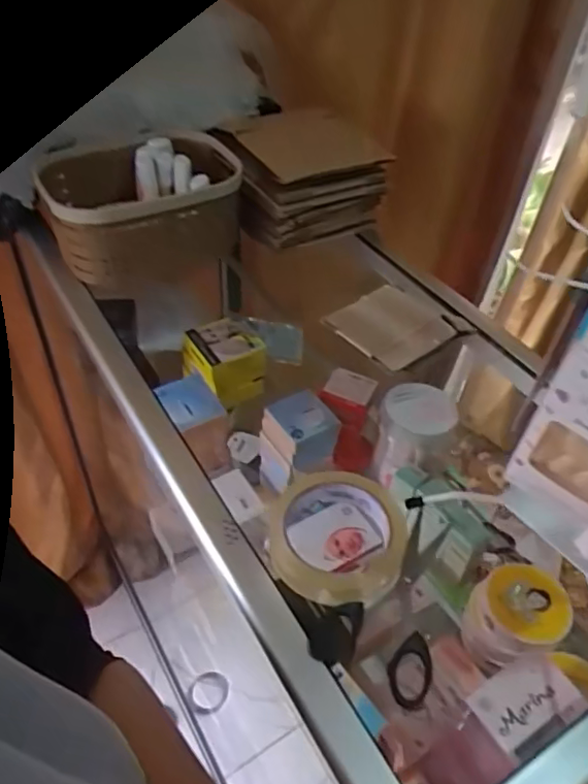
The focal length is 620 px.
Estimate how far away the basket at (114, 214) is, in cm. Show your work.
Edges: (38, 210), (238, 210)
Actual size ≈ 22.6 cm
Size in pixels = 238 − 38 = 200 px
Distance = focal length × actual size / size in pixels = 620 × 22.6 / 200 = 70.1 cm
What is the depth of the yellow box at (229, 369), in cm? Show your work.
Edges: (226, 317), (226, 409)
Actual size ≈ 12.8 cm
Size in pixels = 409 − 317 = 92 px
Distance = focal length × actual size / size in pixels = 620 × 12.8 / 92 = 86.3 cm
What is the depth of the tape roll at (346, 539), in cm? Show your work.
Edges: (267, 539), (408, 539)
Actual size ≈ 10.5 cm
Size in pixels = 408 − 267 = 141 px
Distance = focal length × actual size / size in pixels = 620 × 10.5 / 141 = 46.2 cm
